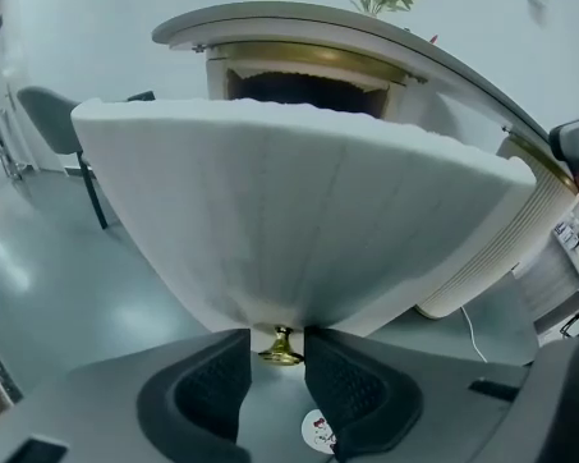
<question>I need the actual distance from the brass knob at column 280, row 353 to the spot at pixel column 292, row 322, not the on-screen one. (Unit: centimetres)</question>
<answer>Roughly 1.8 cm</answer>
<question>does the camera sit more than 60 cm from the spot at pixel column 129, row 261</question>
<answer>Yes</answer>
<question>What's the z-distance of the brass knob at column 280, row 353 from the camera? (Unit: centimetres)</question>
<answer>Roughly 9.5 cm</answer>
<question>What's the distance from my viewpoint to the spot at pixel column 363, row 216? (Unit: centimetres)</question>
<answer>Roughly 6.2 cm</answer>
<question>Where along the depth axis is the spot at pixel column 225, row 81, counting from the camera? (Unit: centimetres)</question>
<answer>Roughly 25.2 cm</answer>
